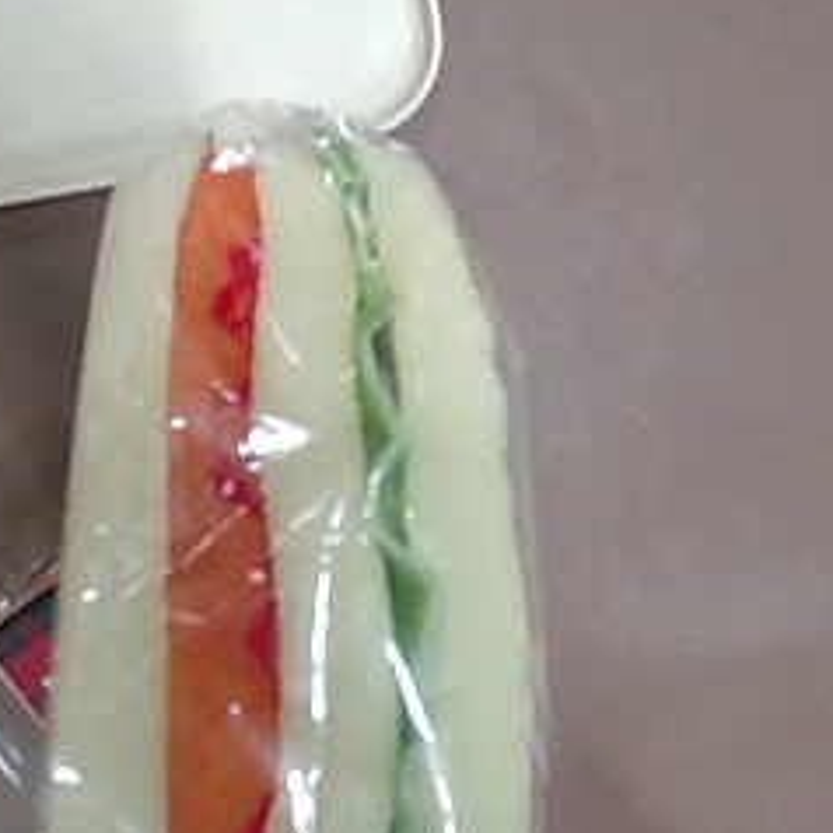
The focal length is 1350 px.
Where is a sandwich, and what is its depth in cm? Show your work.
Position in the image: (292, 712)
Edge pixels: (52, 703), (542, 711)
Span in the image = √((542 - 52)² + (711 - 703)²) = 490 px
Actual span ≈ 5.1 cm
Distance from the camera = focal length × actual span / span in the image = 1350 × 5.1 / 490 = 14.1 cm
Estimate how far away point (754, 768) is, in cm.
53.4
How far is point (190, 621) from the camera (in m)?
0.143
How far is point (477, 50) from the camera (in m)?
0.473
